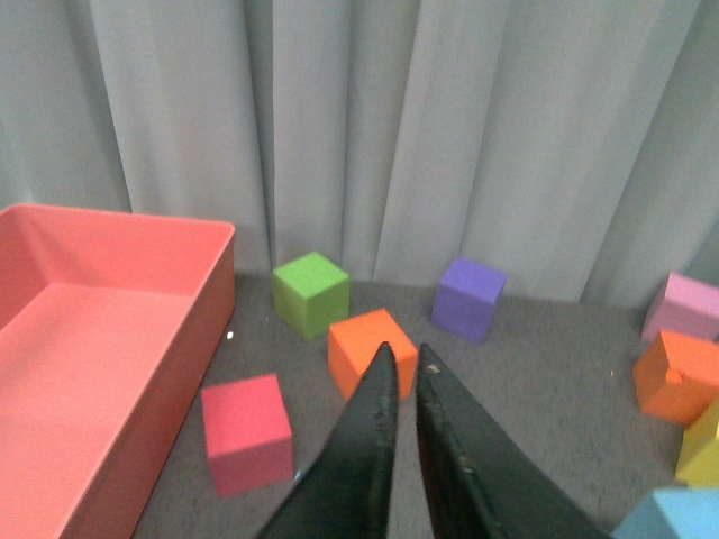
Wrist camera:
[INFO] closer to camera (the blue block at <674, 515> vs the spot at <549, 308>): blue block at <674, 515>
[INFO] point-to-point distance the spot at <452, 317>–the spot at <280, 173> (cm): 24.8
